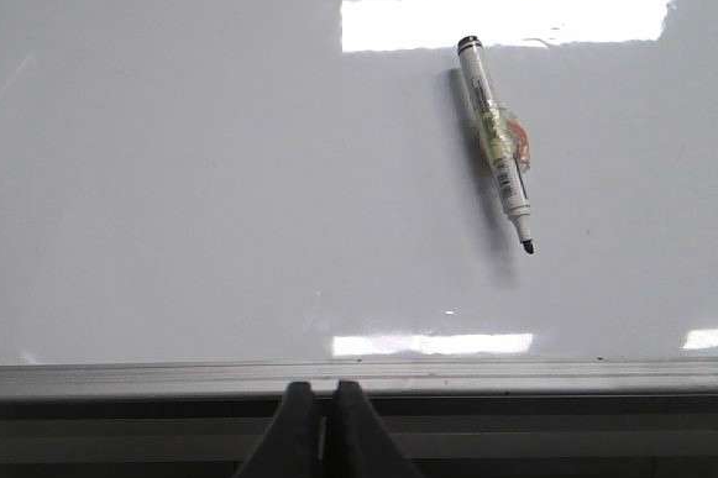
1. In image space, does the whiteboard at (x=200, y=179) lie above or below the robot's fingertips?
Above
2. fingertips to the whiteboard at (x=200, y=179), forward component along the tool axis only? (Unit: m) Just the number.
0.259
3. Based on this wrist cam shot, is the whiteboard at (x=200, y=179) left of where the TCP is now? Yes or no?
Yes
